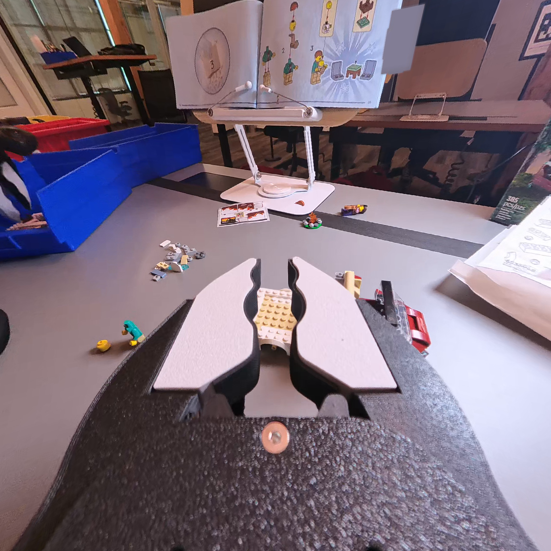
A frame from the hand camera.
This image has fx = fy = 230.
1. Depth to the spot at pixel x=440, y=106, please.
The depth is 1315 mm.
2. Depth to the spot at pixel x=117, y=132, please.
The depth is 704 mm.
3. Depth to the spot at pixel x=302, y=15, please.
The depth is 309 mm.
